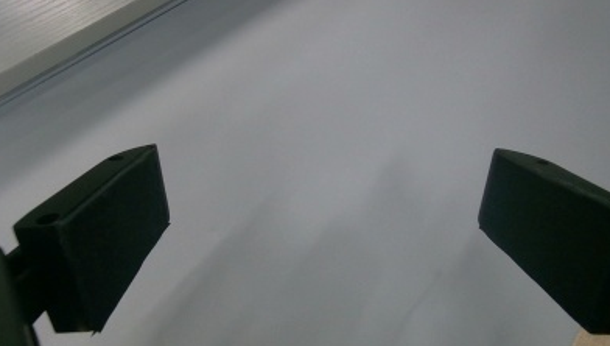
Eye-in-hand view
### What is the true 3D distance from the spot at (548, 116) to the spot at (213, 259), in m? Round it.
Around 0.17 m.

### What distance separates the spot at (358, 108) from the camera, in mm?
The depth is 162 mm.

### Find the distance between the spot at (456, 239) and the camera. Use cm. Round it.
Estimated at 13 cm.

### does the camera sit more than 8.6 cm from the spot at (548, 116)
yes

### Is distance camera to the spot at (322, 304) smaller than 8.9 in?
yes

